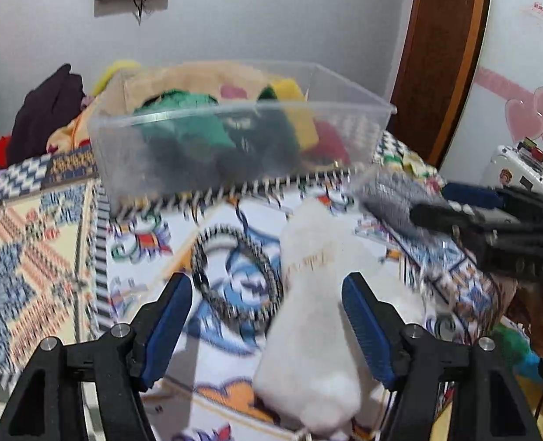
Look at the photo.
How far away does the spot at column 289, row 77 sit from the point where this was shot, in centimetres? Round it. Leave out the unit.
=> 32
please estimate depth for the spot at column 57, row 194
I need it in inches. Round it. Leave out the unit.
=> 7
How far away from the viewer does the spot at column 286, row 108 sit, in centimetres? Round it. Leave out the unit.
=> 18
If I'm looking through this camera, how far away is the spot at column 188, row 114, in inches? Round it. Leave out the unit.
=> 6
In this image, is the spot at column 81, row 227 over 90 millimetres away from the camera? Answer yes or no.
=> Yes
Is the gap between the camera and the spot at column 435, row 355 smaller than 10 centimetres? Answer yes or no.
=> Yes
